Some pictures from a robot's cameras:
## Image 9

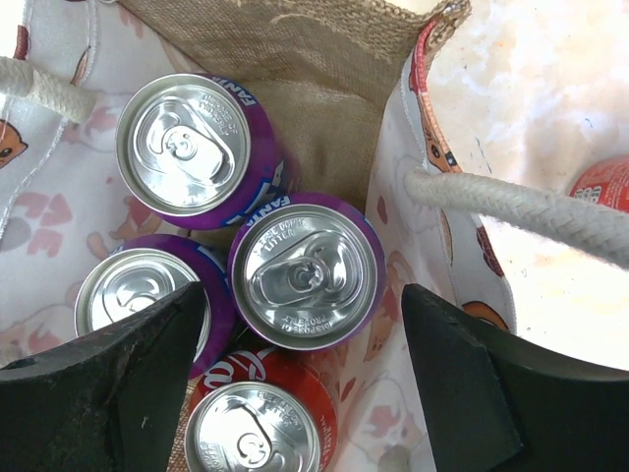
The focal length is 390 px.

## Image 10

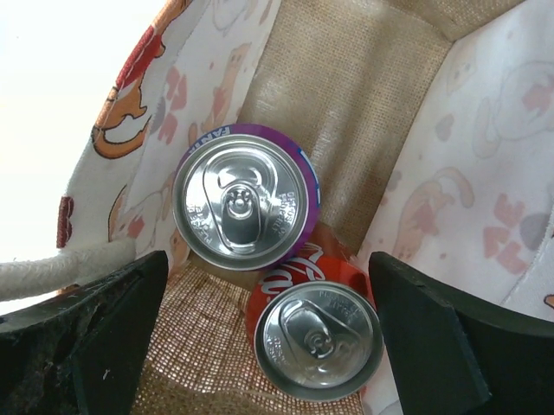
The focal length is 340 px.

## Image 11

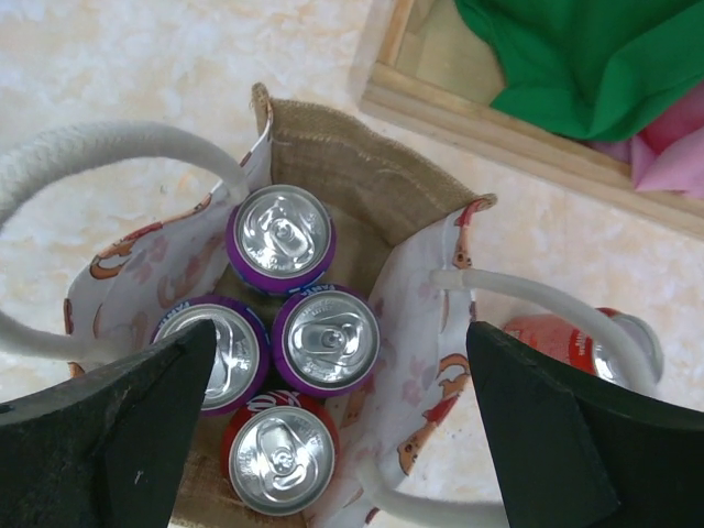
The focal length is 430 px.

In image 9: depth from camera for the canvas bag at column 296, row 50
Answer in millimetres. 185 mm.
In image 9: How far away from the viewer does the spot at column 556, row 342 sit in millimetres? 246 mm.
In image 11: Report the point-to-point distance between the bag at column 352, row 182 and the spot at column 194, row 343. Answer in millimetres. 185 mm.
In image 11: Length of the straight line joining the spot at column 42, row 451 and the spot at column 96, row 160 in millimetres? 63 mm.
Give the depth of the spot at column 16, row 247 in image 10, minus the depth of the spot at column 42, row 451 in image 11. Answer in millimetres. 191 mm.
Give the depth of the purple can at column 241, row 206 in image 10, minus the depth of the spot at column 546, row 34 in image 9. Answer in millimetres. -106 mm.
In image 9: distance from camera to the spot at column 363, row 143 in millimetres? 248 mm.
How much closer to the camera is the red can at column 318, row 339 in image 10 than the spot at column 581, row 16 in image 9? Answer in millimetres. 103 mm.
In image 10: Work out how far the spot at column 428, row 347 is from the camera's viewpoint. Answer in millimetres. 92 mm.
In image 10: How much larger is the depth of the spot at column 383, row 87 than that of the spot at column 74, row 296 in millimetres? 143 mm.
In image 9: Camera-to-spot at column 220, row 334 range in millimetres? 160 mm.
